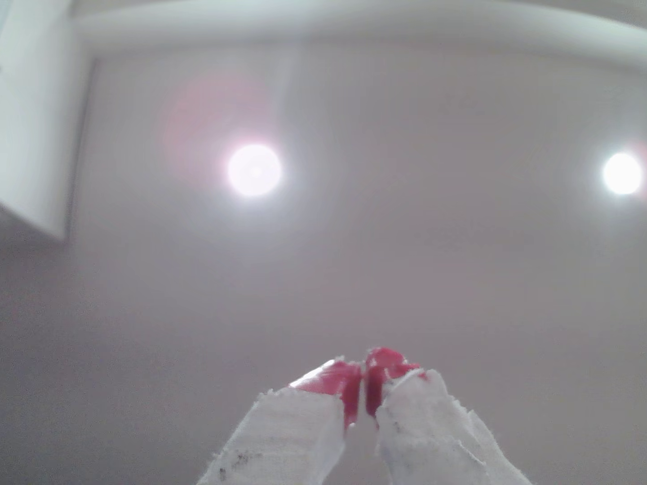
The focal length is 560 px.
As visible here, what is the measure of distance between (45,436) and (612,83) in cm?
122.8

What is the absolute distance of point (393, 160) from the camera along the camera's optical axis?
2.815 ft

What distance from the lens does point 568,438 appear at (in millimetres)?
792

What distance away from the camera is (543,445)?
0.794 metres

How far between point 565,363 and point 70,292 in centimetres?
83.3

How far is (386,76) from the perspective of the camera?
2.858ft

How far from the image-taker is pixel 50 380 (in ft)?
2.764

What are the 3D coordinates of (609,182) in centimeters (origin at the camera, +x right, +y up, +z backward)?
(49.7, 10.7, -83.7)

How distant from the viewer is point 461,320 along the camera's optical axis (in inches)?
32.52

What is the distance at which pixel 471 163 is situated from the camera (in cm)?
85.2

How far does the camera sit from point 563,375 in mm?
806

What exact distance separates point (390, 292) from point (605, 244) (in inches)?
15.07

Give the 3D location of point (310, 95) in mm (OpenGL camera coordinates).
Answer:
(-21, 238, -872)

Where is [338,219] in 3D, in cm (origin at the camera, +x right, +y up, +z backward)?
(2.3, 3.5, -85.2)

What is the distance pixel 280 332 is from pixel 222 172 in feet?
0.876

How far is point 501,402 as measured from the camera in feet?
2.649

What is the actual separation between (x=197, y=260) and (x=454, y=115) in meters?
0.474

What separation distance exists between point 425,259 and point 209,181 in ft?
1.179
